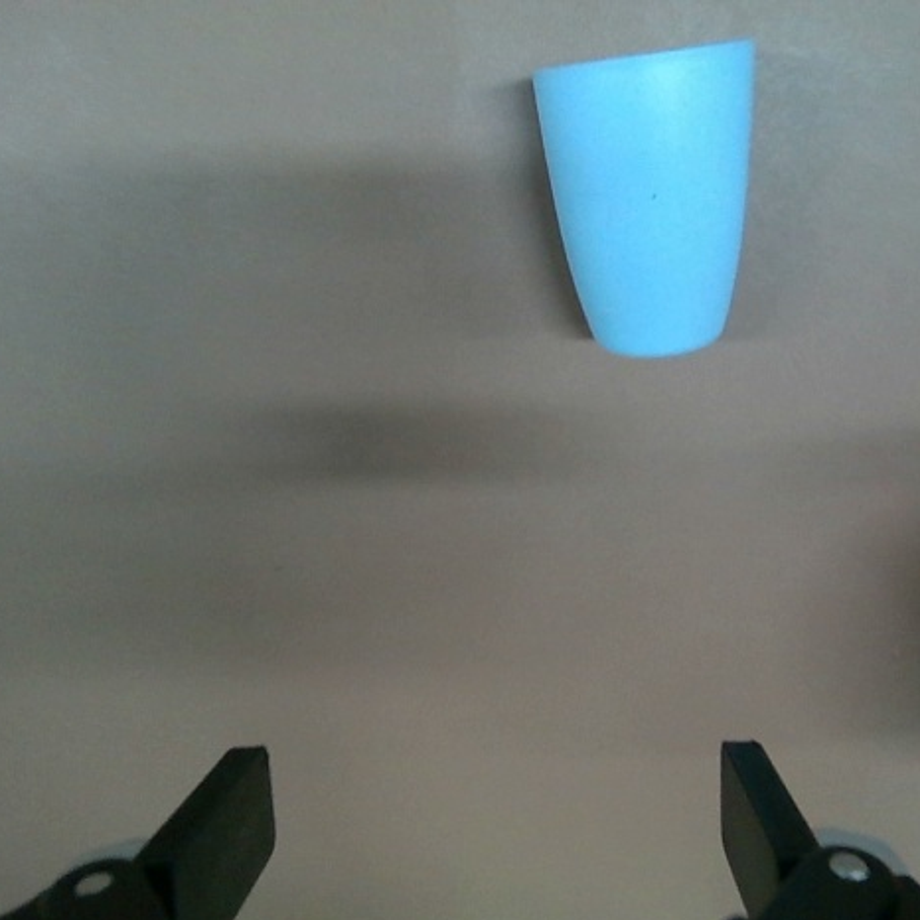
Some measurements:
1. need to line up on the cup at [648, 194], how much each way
44 mm to the right / 141 mm up.
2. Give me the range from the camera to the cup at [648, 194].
Around 247 mm.
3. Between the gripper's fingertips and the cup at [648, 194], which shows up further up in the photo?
The cup at [648, 194].
